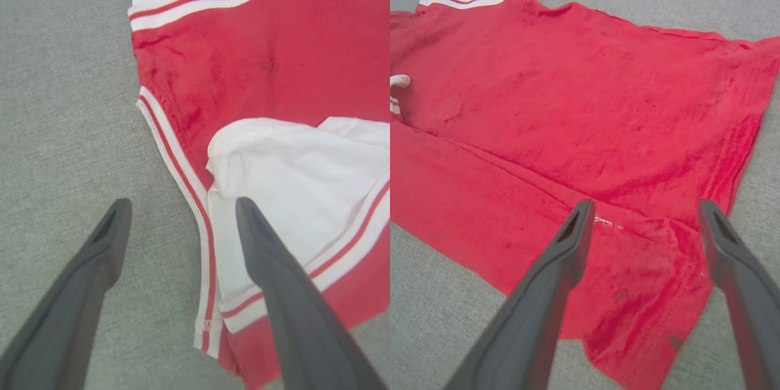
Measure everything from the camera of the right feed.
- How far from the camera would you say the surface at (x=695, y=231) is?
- Roughly 14.4 cm
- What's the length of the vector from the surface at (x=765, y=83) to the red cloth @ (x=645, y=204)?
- Roughly 12.8 cm
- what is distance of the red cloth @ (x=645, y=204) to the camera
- Roughly 16.2 cm
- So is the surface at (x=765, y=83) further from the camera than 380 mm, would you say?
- No
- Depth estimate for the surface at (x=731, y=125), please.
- Roughly 16.3 cm
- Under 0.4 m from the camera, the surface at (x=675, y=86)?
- Yes
